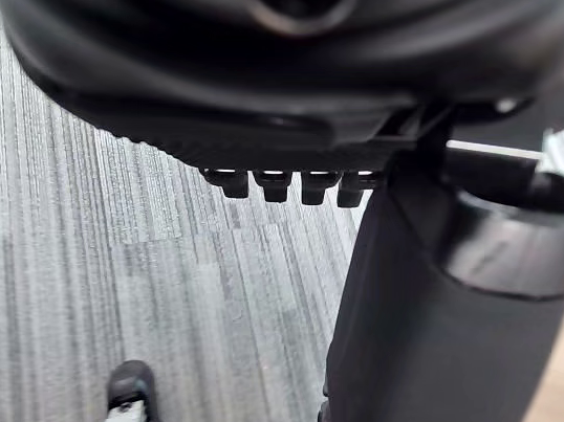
**Question:** how far away is the grey carpet located at column 74, row 260 from the camera in this shot
Use a full sentence.
**Answer:** The grey carpet located at column 74, row 260 is at a depth of 46.4 cm.

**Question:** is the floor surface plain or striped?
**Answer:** striped

**Question:** How far are the spot at column 250, row 386 and the grey carpet located at column 74, row 260 from each other? Use a full sentence.
**Answer:** The estimated distance from the grey carpet located at column 74, row 260 to the spot at column 250, row 386 is 31.8 cm.

**Question:** Which object has the greater depth, the spot at column 250, row 386 or the spot at column 544, row 115? Use a full sentence.
**Answer:** Looking at the spot at column 250, row 386 and the spot at column 544, row 115, the one further back is the spot at column 250, row 386.

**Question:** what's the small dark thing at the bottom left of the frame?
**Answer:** looks like a shoe

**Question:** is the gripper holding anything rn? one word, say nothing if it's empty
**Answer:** nothing

**Question:** Could you work out the distance between the spot at column 544, row 115 and the spot at column 337, row 356? Use a full sentence.
**Answer:** The straight-line distance between the spot at column 544, row 115 and the spot at column 337, row 356 is 6.0 cm.

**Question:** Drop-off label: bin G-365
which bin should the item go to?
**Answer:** bin G-365

